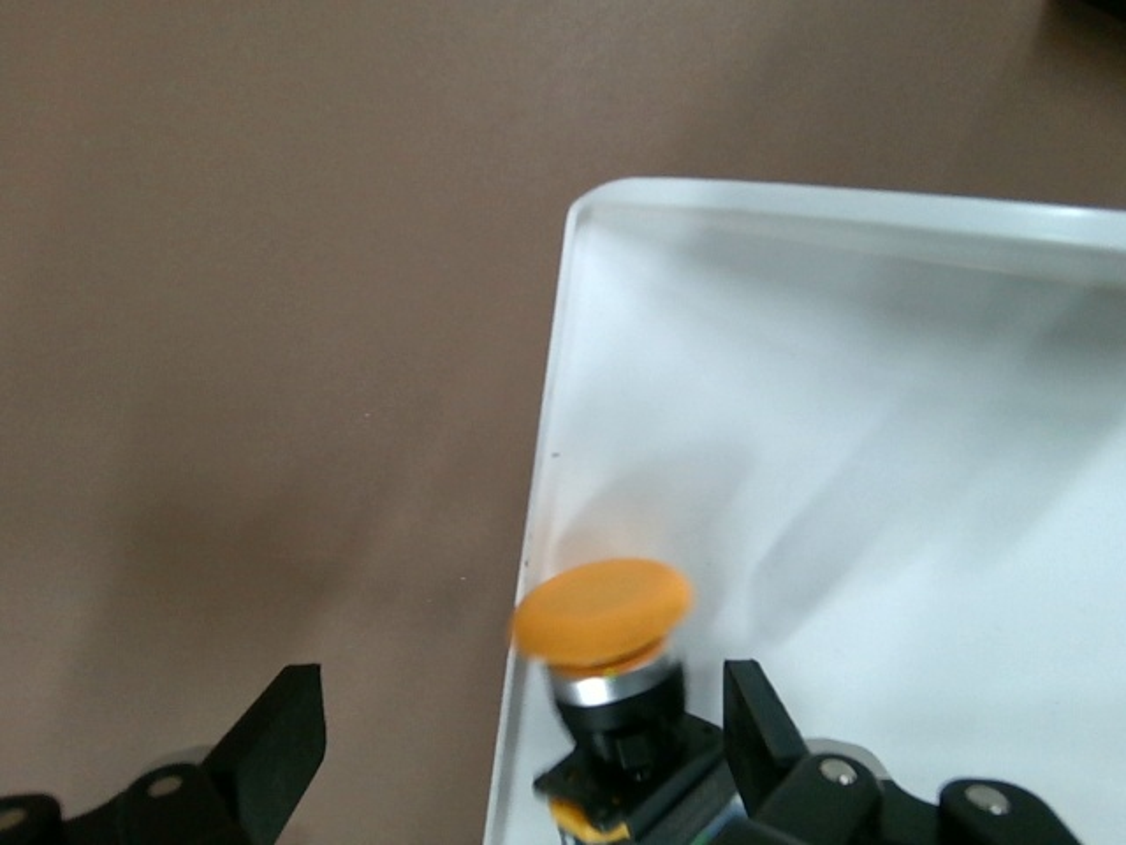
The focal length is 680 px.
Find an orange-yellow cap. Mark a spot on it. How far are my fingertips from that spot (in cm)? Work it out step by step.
Where the fingertips would meet: pixel (522, 673), depth: about 16.4 cm
Orange-yellow cap: pixel (604, 611), depth: about 15.5 cm
Forward = object depth - fingertip depth = 15.5 - 16.4 = -0.9 cm
Right of the fingertips: about 1.9 cm
Down from the fingertips: about -1.7 cm
Straight-line distance = sqrt(forward^2 + right^2 + down^2) = sqrt((-0.9)^2 + 1.9^2 + (-1.7)^2) = 2.7 cm
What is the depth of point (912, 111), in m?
0.334
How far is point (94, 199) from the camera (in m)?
0.351
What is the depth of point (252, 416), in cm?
37.9
